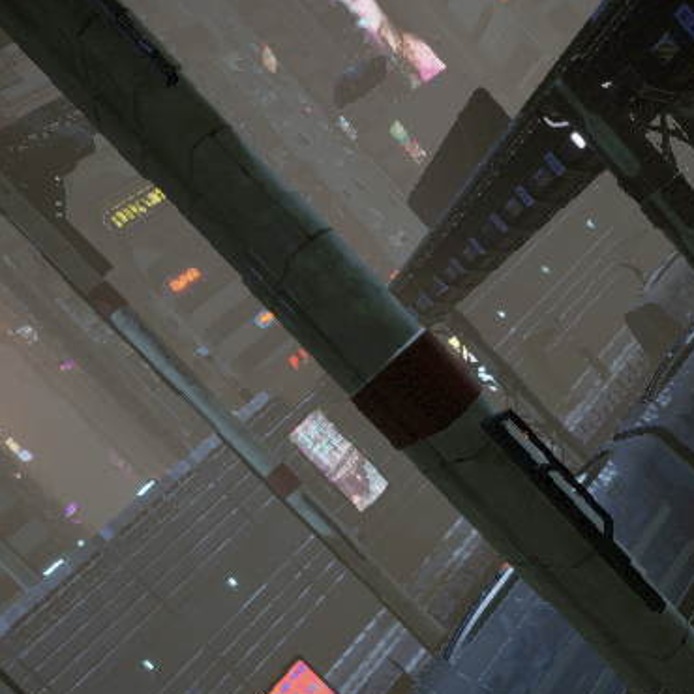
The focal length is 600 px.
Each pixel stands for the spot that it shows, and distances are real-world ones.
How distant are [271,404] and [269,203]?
95.9 ft

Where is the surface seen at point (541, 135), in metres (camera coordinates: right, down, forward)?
(4.22, -4.47, 12.91)

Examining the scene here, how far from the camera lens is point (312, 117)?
57.6 meters

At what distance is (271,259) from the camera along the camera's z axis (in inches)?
321

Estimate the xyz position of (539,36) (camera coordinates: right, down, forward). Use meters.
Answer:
(24.53, -38.53, 76.77)

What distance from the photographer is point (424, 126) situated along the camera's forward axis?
5847 centimetres

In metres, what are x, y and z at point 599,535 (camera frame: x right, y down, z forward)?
(3.26, 2.43, 7.20)

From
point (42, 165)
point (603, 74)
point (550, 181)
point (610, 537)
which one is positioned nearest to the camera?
point (610, 537)

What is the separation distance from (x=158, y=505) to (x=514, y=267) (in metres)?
28.1

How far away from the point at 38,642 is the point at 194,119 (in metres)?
30.5

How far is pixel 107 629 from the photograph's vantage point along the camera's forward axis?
30.5 m

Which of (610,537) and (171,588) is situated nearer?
(610,537)

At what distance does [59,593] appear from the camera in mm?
30952

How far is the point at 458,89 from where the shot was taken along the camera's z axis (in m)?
60.8

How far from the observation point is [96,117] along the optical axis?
30.9 ft

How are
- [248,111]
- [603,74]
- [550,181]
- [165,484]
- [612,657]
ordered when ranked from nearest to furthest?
[612,657] < [603,74] < [550,181] < [165,484] < [248,111]

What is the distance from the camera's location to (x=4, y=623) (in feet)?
99.6

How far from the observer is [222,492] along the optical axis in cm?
3364

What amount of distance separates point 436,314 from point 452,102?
44976 millimetres

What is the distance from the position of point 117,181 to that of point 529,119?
4050 centimetres

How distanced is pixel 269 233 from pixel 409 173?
55.7 metres

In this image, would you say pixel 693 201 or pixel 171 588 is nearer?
pixel 693 201

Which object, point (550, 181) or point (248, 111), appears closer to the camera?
point (550, 181)
